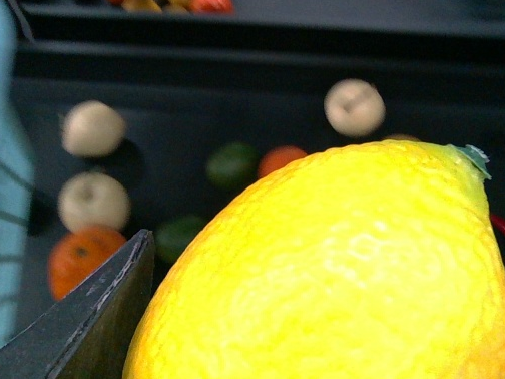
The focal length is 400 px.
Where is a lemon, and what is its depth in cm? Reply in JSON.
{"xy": [351, 275], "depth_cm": 6.1}
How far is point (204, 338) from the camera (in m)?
0.062
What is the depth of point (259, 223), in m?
0.070
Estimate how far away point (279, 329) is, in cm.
5.9
